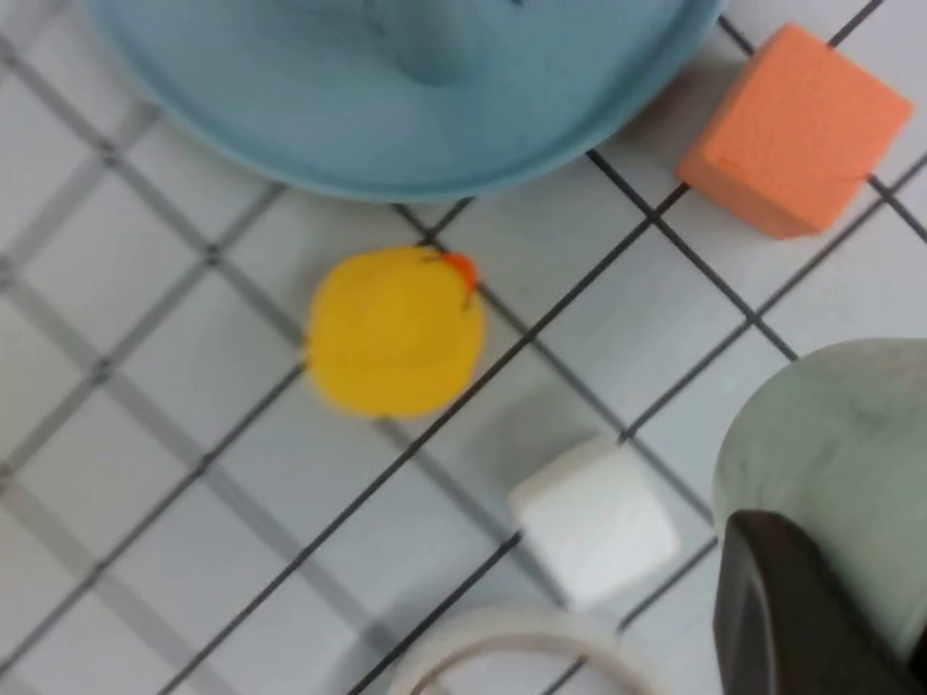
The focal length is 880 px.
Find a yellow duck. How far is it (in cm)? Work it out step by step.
Pixel: (394, 330)
Edges: (307, 333), (484, 333)
Size in pixels = 484 - 307 = 177 px
Physical size ≈ 4.9 cm
Depth = focal length × physical size / size in pixels = 880 × 4.9 / 177 = 24.4 cm
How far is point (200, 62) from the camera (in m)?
0.26
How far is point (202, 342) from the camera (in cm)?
27.0
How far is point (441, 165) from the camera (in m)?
0.25
